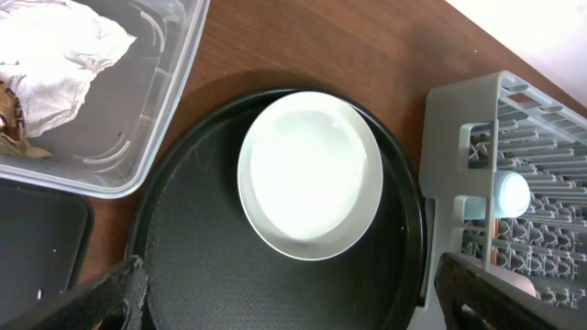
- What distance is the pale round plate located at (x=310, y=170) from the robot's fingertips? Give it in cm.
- ~25.9 cm
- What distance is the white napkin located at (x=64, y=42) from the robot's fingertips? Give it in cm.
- ~25.1 cm
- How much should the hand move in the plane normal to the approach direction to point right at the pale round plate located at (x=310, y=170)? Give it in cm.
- 1.9 cm to the right and 8.8 cm down
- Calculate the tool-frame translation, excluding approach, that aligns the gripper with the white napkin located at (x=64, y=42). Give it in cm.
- 17.5 cm to the left and 5.8 cm up
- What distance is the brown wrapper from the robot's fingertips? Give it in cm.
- ~22.2 cm
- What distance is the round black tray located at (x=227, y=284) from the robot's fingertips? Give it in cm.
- ~23.3 cm
